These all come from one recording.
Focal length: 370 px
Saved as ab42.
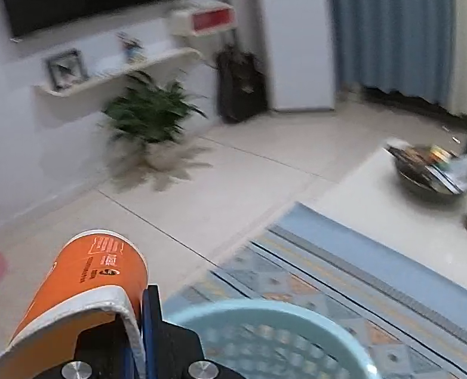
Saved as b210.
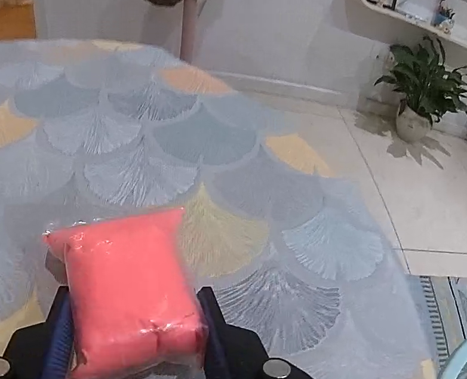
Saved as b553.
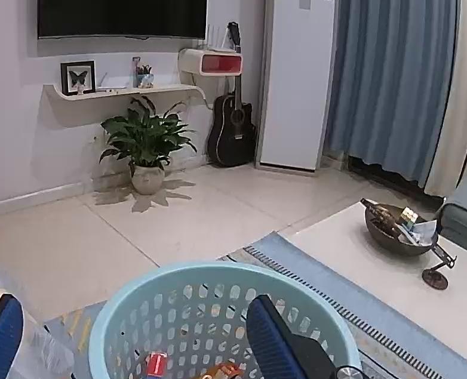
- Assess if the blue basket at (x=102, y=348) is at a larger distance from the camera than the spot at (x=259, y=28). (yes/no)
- No.
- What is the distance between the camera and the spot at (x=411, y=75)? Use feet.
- 7.6 feet.
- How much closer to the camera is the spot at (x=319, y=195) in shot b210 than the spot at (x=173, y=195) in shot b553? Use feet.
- 6.4 feet.
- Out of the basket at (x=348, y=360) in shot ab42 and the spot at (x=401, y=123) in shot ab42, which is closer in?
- The basket at (x=348, y=360) in shot ab42.
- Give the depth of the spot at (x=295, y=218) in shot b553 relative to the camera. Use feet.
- 6.8 feet.
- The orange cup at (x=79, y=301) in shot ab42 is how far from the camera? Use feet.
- 0.3 feet.
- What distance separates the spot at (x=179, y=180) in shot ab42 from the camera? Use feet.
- 6.3 feet.
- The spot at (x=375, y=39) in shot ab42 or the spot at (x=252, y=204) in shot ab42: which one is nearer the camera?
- The spot at (x=252, y=204) in shot ab42.
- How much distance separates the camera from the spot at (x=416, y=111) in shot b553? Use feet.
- 7.8 feet.
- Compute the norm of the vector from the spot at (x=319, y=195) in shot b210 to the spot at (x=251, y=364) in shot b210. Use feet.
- 0.4 feet.
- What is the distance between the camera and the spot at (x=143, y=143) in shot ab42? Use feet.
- 6.3 feet.
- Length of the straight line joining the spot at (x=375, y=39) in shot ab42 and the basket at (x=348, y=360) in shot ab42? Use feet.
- 8.3 feet.
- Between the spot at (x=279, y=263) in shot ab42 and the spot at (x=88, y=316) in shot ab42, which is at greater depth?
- The spot at (x=279, y=263) in shot ab42.
